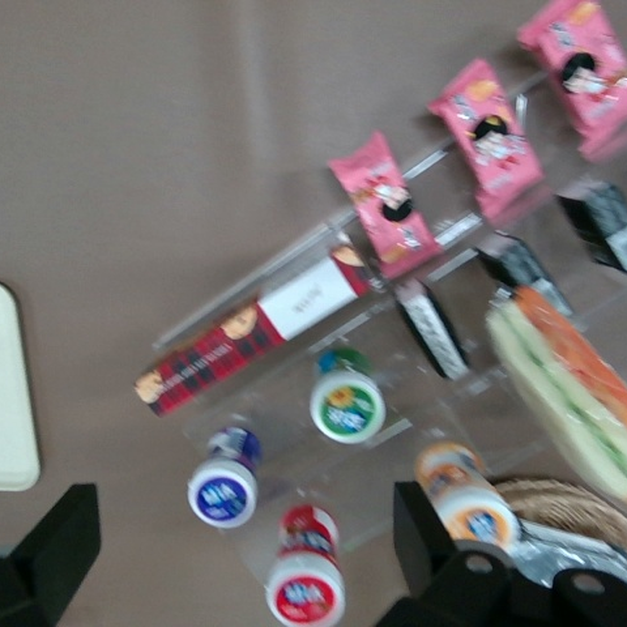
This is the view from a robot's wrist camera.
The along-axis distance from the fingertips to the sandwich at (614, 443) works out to 15.3 centimeters.
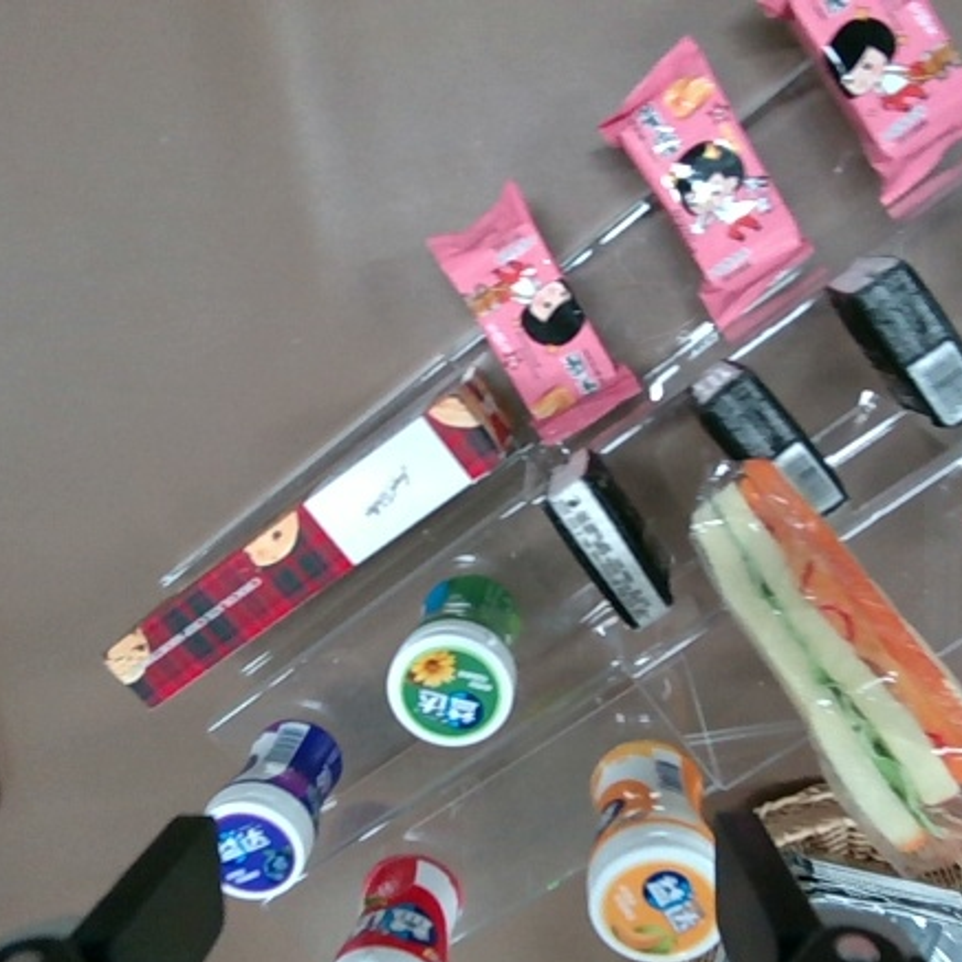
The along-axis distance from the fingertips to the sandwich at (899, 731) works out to 13.3 centimeters.
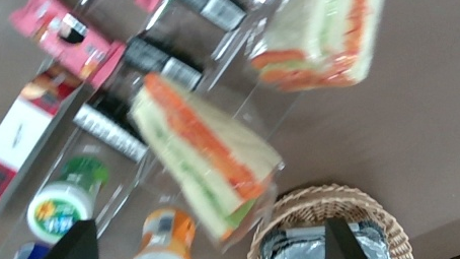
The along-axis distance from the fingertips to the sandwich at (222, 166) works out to 13.2 centimeters.
